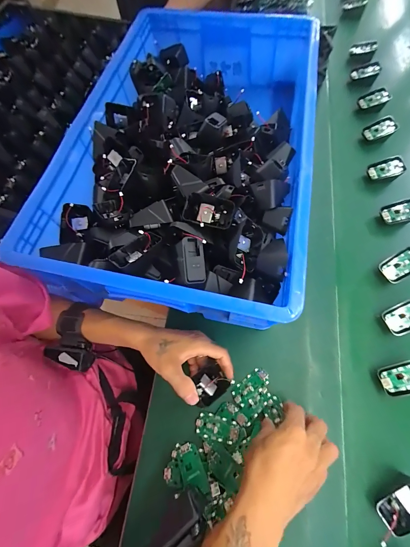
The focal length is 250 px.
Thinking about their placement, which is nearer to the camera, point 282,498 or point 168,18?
point 282,498

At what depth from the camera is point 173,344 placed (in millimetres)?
347

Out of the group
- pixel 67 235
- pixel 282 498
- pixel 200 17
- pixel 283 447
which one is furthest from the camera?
pixel 200 17

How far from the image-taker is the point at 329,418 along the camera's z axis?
1.206ft

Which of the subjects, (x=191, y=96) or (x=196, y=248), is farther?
(x=191, y=96)

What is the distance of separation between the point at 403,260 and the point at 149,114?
549 millimetres

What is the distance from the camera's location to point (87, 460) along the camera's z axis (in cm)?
39.8

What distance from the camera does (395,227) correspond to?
1.585 feet

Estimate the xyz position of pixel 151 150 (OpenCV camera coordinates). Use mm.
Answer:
(-100, -234, 472)

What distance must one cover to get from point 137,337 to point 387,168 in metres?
0.603

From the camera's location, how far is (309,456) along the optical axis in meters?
0.286

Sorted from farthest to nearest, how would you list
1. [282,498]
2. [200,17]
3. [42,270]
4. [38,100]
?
[38,100] → [200,17] → [42,270] → [282,498]

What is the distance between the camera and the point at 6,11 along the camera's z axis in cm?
75.7

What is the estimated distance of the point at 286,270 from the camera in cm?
32.3

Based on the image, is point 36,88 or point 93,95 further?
point 36,88

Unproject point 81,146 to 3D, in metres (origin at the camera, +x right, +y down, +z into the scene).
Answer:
(-0.208, -0.218, 0.430)

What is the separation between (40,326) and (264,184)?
37.8cm

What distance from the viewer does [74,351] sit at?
1.230 feet

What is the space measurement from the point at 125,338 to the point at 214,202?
0.231 metres

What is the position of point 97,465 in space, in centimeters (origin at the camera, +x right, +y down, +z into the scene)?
(-16.9, 30.5, 41.4)

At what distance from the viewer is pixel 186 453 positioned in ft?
1.214

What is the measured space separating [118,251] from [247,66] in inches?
23.55

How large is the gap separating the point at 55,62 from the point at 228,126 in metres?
0.498
